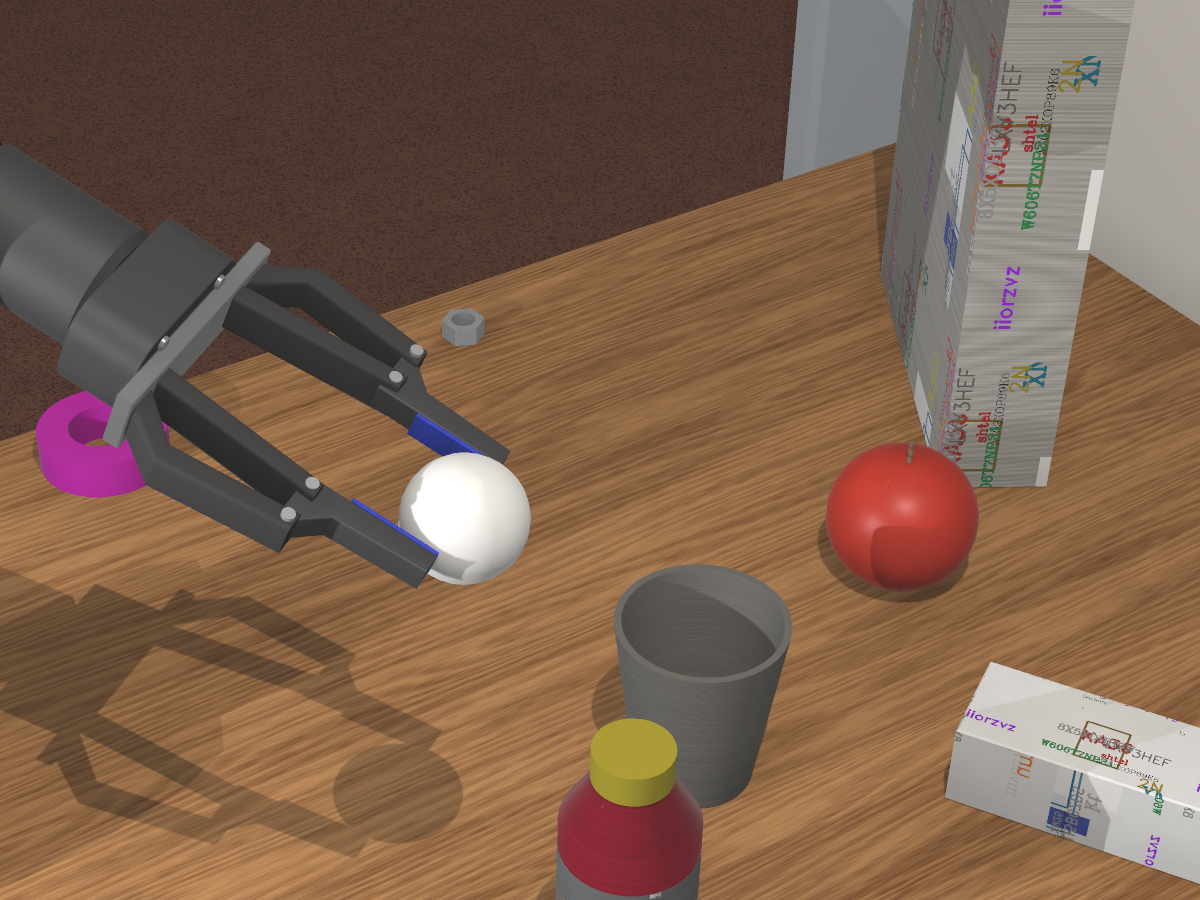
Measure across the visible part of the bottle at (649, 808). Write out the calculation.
Physical size: about 5.0 cm
Edge pixels: (559, 808), (700, 808)
Size in the image = 700 - 559 = 141 px
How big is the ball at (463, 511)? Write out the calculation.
Physical size: about 4.2 cm
Edge pixels: (433, 461), (501, 572)
Size in the image = sqrt((501 - 433)^2 + (572 - 461)^2) = 130 px
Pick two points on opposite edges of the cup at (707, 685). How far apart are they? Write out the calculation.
Physical size: about 6.2 cm
Edge pixels: (619, 660), (771, 704)
Size in the image = sqrt((771 - 619)^2 + (704 - 660)^2) = 158 px
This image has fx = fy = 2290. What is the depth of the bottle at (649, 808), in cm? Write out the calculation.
Distance = focal length * physical size / size in the image = 2290 * 5.0 / 141 = 81.2 cm
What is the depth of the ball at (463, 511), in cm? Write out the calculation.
Distance = focal length * physical size / size in the image = 2290 * 4.2 / 130 = 74.0 cm
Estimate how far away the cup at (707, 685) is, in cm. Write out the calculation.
Distance = focal length * physical size / size in the image = 2290 * 6.2 / 158 = 89.9 cm
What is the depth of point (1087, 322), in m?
1.22
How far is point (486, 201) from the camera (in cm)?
284.5
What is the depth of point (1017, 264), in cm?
102.5
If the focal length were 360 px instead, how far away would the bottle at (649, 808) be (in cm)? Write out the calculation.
Distance = focal length * physical size / size in the image = 360 * 5.0 / 141 = 12.8 cm
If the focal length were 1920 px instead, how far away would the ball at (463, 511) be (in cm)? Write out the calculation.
Distance = focal length * physical size / size in the image = 1920 * 4.2 / 130 = 62.0 cm
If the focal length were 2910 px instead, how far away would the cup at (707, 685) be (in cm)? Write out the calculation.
Distance = focal length * physical size / size in the image = 2910 * 6.2 / 158 = 114.2 cm
